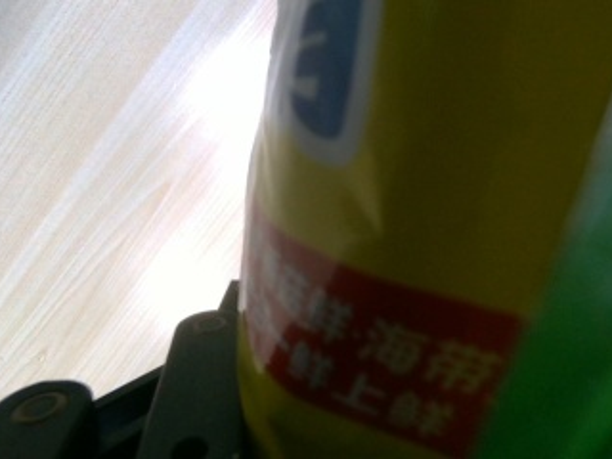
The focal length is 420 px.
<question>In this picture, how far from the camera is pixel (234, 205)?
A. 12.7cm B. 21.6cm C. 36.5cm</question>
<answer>C</answer>
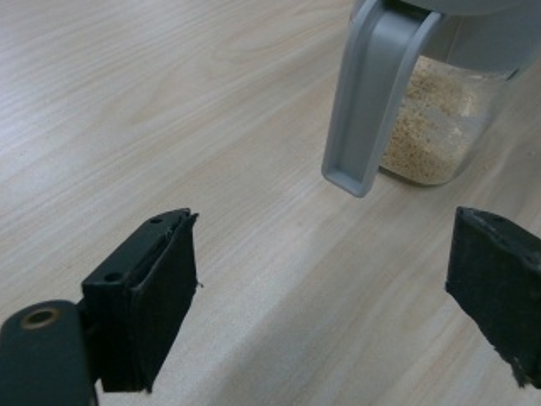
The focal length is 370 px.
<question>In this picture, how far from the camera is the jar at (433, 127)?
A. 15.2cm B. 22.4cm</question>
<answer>A</answer>
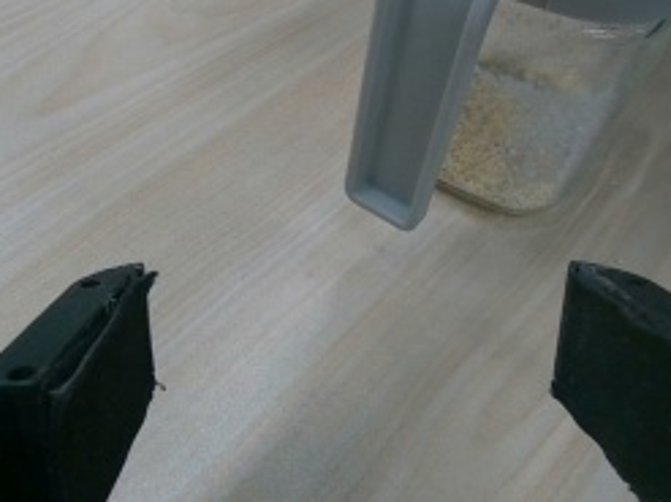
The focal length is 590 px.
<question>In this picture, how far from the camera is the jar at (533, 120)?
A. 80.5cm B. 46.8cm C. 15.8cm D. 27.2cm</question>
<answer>C</answer>
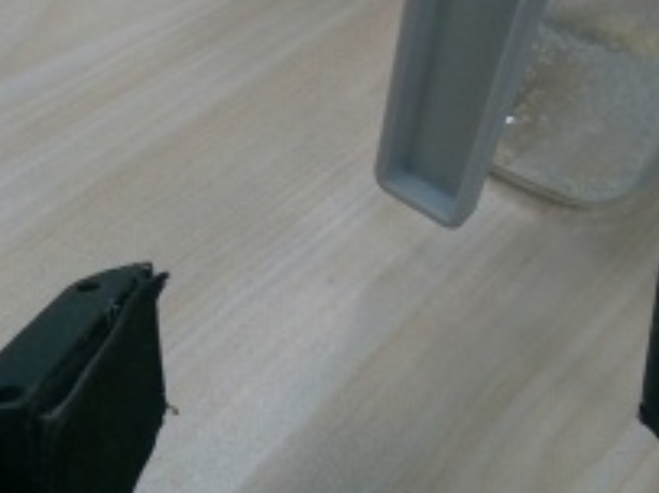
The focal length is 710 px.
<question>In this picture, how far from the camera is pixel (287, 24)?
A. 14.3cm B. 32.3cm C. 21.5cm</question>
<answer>C</answer>
